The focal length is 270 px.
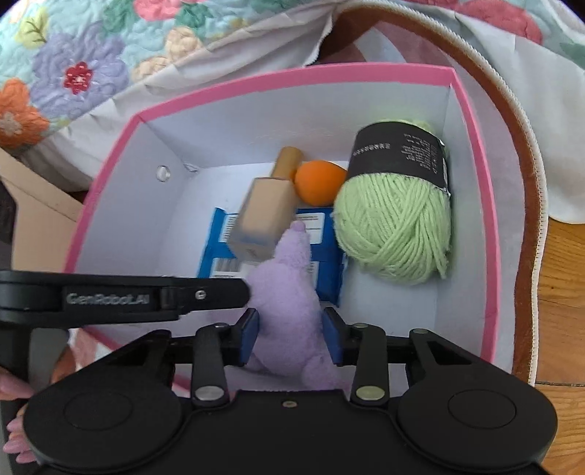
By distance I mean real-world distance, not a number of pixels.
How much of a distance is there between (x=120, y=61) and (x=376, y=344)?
0.381m

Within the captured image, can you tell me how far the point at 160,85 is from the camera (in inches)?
10.28

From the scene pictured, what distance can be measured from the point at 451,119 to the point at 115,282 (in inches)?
8.03

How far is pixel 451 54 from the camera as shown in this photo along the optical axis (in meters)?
0.131

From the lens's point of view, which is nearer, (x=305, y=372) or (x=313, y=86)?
(x=305, y=372)

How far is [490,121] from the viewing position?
147 mm

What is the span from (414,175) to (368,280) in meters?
0.086

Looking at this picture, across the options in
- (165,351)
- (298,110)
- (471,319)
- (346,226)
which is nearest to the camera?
(165,351)

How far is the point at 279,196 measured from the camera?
0.673 ft

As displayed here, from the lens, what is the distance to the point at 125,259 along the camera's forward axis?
0.238 meters

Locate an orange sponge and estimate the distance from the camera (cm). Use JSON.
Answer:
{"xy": [318, 183], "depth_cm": 21.1}

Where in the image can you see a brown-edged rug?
(527, 219)

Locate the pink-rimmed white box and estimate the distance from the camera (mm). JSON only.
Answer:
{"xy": [475, 219], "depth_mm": 110}

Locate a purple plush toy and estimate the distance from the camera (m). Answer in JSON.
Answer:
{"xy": [289, 292], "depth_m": 0.128}

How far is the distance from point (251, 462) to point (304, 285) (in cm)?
9.7

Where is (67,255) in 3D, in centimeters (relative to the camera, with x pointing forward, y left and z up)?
(17.6, 18.9, -0.2)

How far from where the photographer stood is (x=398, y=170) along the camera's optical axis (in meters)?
0.148

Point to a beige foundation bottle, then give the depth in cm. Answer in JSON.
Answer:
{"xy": [263, 216], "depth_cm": 20.2}

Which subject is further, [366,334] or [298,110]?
[298,110]

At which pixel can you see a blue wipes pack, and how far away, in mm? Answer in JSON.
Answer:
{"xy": [325, 252], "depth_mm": 205}

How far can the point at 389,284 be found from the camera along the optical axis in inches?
7.52

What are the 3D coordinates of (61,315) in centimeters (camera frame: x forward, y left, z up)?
(7.0, 8.1, -2.2)

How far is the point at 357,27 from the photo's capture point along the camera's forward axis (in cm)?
18.8
